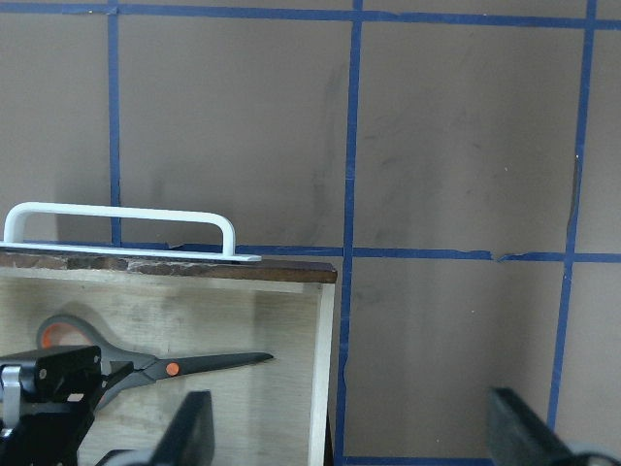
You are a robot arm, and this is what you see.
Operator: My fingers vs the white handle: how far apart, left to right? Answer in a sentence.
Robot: Laterally, the white handle lies away from the gripper tips by 22.5 cm left.
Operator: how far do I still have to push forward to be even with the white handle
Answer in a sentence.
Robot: The forward distance from the fingertips along the approach axis to the white handle is 17.3 cm.
